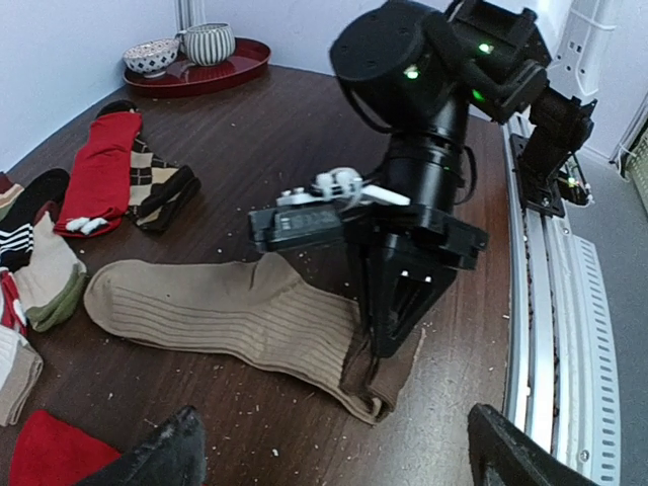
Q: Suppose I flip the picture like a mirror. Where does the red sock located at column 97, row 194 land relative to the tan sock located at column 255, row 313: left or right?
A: right
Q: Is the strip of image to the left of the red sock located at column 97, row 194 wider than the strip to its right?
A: no
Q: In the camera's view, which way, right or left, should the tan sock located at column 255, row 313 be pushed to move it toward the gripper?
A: right
